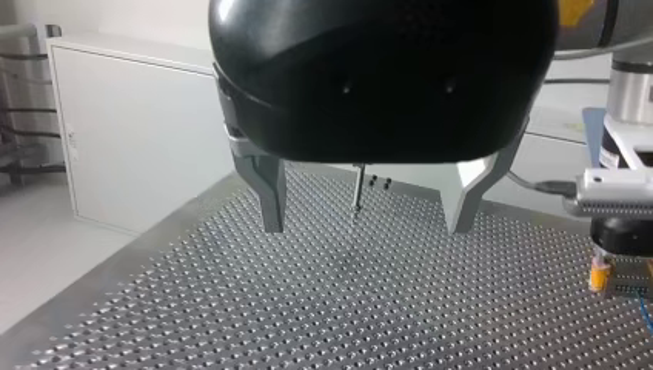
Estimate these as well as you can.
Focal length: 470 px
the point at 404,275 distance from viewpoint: 64.2 cm
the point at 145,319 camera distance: 50.7 cm
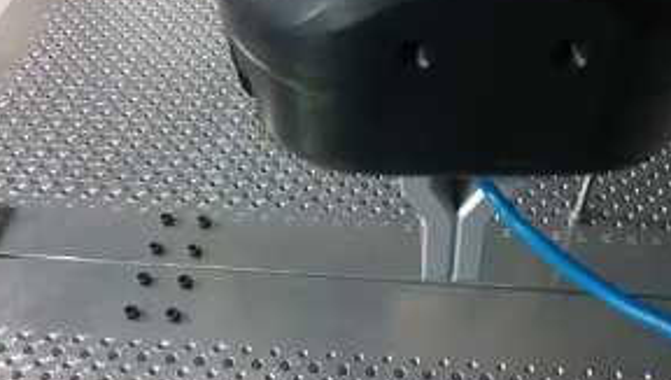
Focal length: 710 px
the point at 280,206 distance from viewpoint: 59.8 cm
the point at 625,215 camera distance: 57.0 cm
